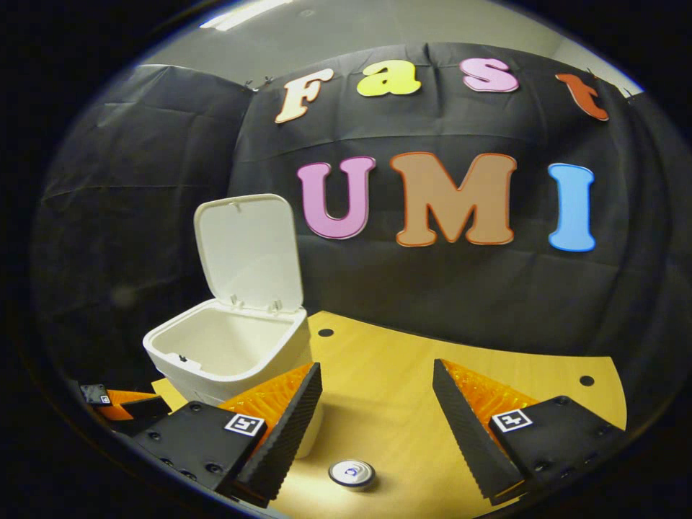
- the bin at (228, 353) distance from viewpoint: 353 mm
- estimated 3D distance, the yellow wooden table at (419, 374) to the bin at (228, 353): 437 mm
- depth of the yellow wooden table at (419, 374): 493 mm
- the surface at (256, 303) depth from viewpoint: 342 mm
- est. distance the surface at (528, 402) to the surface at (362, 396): 455 mm
